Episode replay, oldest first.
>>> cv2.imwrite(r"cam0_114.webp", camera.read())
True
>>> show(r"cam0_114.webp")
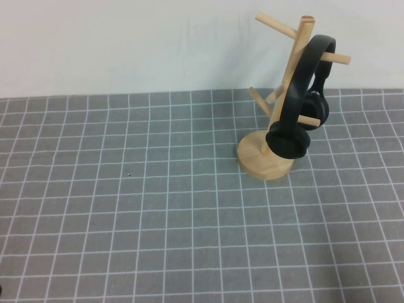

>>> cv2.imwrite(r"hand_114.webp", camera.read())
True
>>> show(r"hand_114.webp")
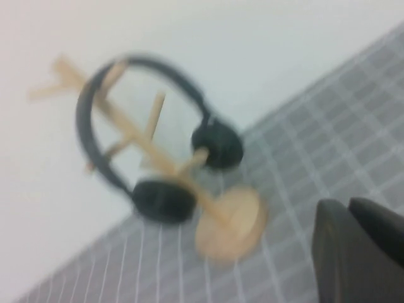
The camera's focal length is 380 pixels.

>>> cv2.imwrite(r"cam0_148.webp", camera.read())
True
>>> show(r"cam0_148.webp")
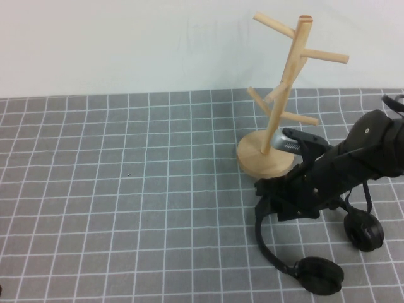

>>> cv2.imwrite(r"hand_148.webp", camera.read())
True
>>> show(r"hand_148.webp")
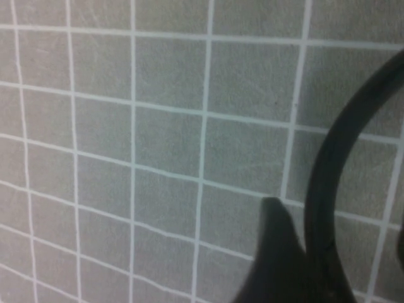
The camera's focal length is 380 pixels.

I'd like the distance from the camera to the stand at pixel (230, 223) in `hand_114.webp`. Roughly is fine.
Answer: Roughly 49 centimetres from the viewpoint.
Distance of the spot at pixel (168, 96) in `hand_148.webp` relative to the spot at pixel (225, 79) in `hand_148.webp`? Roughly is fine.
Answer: Just about 4 centimetres.
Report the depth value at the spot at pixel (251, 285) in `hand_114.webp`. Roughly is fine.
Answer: Around 43 centimetres.
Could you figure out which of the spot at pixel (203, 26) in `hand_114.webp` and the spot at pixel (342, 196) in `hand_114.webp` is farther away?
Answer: The spot at pixel (203, 26) in `hand_114.webp` lies farther out.
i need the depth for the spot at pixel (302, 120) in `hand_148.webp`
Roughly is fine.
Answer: Approximately 18 centimetres.
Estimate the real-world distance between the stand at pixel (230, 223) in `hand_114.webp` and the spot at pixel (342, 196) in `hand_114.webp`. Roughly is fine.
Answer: Approximately 14 centimetres.
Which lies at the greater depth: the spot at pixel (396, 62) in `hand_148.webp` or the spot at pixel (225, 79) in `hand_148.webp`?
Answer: The spot at pixel (225, 79) in `hand_148.webp` is further away.
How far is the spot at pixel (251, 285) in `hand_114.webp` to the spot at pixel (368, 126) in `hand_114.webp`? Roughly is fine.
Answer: Roughly 23 centimetres.
